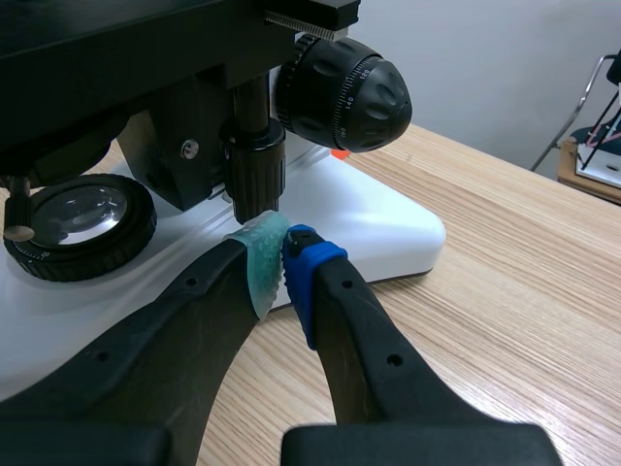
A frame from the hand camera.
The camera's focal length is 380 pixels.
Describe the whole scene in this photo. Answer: A device with black parts and a white base, which looks like a microscope, stands on a light wood-grain surface. Two dark robot fingers reach in from the bottom of the view toward a black knob hanging under the device. A grey wall and part of some furniture with a metal leg can be seen behind.
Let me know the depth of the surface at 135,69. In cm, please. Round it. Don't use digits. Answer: ten centimetres
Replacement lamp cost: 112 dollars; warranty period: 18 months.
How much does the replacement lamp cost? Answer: The replacement lamp costs 112 dollars.
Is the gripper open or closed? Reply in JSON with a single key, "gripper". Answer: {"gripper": "closed"}
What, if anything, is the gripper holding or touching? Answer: Its fingertips appear to be touching the lower end of a black ribbed knob, though not clearly gripping it.
